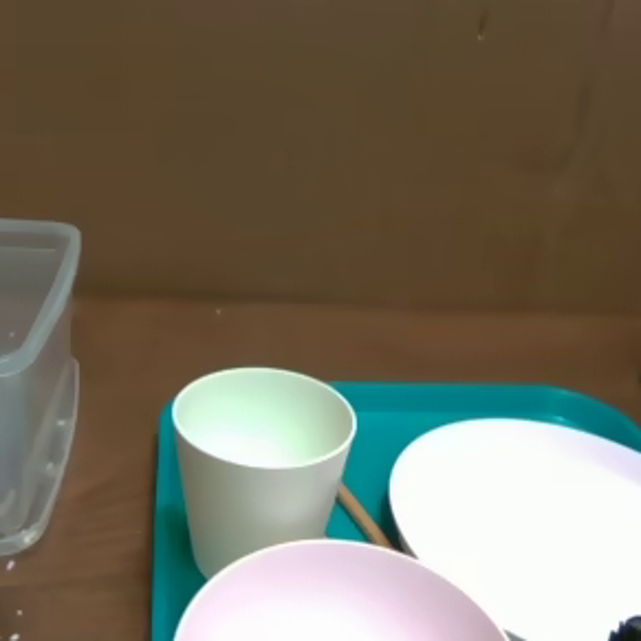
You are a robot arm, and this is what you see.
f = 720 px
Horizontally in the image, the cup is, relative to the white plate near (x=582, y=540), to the left.
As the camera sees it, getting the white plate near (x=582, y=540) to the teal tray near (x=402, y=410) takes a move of 7.6 cm to the left, 6.5 cm up and 10.2 cm forward.
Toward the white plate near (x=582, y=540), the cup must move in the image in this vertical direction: down.
